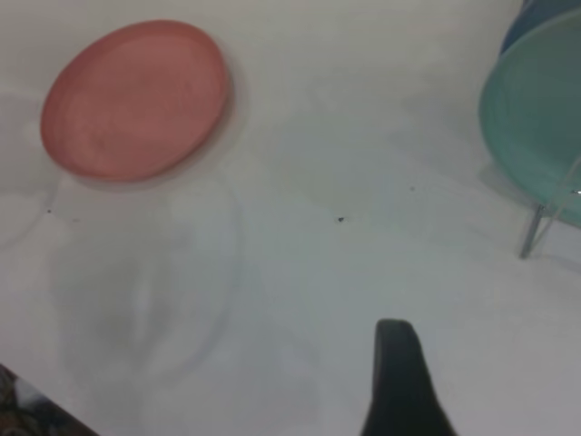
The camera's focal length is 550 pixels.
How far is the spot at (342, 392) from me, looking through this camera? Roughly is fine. 0.40 meters
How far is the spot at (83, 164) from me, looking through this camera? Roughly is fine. 0.56 meters
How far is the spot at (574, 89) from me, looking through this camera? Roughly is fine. 0.35 meters
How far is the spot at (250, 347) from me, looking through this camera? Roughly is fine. 0.44 meters
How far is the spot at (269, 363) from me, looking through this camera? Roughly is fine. 0.43 meters
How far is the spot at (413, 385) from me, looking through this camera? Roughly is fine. 0.10 meters
